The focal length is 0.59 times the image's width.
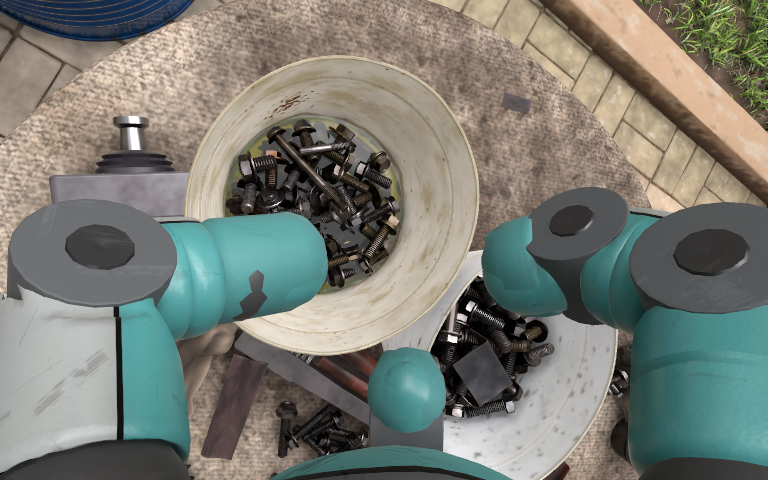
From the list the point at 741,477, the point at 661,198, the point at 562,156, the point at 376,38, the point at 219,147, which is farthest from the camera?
the point at 661,198

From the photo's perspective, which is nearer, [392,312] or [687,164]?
[392,312]

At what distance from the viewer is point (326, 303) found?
0.296 m

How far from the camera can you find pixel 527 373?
344 mm

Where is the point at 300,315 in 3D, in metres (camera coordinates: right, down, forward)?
(-0.049, 0.045, 0.270)

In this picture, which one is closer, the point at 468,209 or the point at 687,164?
the point at 468,209

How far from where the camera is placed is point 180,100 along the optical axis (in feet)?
0.982

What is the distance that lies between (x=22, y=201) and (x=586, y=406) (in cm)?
37.2

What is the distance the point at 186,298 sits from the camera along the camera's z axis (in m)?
0.079

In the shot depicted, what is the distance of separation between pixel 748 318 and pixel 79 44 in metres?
1.301

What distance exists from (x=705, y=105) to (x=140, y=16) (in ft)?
5.337

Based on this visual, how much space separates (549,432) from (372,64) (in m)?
0.251

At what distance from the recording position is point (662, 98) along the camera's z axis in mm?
1467

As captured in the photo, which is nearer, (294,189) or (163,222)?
(163,222)

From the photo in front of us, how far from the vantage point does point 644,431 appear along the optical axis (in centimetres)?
6.0

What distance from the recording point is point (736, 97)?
5.167 ft

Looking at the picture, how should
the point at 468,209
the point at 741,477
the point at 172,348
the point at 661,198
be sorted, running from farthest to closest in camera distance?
the point at 661,198, the point at 468,209, the point at 172,348, the point at 741,477

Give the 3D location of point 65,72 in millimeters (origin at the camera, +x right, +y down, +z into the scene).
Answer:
(-716, -377, 1030)

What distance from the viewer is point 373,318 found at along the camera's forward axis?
10.32 inches

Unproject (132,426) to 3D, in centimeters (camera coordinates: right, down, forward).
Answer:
(-3.1, 2.3, 5.7)

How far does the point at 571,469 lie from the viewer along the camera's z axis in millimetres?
417

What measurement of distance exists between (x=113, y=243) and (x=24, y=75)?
1251mm

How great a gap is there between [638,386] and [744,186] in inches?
80.67
